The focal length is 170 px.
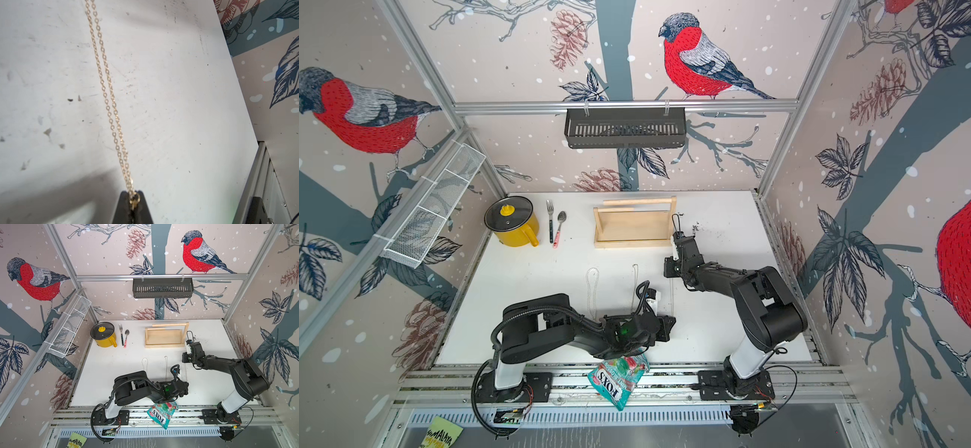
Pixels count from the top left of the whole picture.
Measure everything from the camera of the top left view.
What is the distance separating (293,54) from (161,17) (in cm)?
35.7

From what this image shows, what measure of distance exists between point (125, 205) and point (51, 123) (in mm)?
53

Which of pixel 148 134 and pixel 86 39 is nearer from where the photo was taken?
pixel 86 39

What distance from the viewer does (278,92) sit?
433 millimetres

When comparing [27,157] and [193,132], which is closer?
[27,157]

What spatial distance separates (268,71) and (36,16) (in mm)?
490

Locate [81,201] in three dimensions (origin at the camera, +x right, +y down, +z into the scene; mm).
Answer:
(-36, 44, 89)

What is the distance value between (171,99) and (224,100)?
17.1cm

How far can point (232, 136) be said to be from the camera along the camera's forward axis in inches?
11.85

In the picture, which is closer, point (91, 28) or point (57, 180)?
point (57, 180)

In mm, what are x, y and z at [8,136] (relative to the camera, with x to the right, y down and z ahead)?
(-61, 10, 68)

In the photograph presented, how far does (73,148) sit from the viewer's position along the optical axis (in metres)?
0.090

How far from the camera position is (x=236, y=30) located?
45.5cm

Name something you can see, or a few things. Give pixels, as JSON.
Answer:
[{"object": "thin gold chain necklace", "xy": [127, 179]}]

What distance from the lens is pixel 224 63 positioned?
358mm

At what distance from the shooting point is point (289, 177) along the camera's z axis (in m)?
0.467

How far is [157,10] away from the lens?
193 millimetres

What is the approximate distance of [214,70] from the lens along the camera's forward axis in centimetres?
30.3
